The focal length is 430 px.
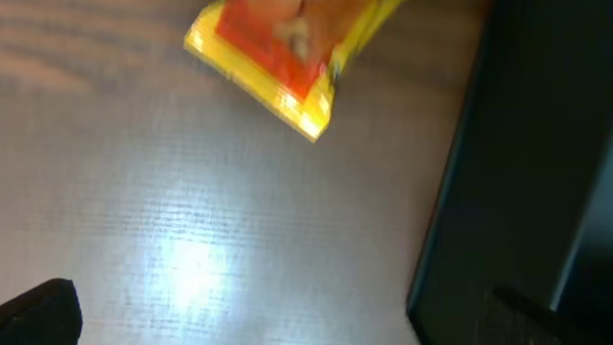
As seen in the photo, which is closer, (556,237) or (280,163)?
(556,237)

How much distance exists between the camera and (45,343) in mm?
81

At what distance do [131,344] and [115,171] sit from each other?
0.288 feet

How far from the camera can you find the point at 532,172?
0.140m

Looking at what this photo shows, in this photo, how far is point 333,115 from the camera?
0.614 feet

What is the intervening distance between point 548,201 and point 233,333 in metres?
0.150

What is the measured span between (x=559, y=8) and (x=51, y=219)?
21.8 centimetres

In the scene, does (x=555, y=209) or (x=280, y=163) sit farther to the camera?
(x=280, y=163)

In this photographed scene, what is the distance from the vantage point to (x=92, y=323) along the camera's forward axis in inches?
8.12

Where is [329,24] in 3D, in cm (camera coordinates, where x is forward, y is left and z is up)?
(14.7, -0.8, 5.1)

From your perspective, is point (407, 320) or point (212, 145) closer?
point (212, 145)

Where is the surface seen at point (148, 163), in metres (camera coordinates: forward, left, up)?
(0.188, 0.070, 0.004)

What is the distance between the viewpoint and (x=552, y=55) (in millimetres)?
141

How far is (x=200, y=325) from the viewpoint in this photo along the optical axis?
8.24 inches

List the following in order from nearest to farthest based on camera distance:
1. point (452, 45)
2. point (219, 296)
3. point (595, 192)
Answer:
point (595, 192) < point (452, 45) < point (219, 296)

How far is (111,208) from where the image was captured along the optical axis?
192 mm

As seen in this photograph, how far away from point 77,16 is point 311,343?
18.2cm

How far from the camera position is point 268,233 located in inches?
7.84

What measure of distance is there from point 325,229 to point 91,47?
13.0 cm

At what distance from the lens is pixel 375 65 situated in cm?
18.3

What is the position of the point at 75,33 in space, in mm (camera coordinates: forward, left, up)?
(173, 98, 58)

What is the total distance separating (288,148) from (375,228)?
0.054m

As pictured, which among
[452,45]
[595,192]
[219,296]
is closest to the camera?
[595,192]
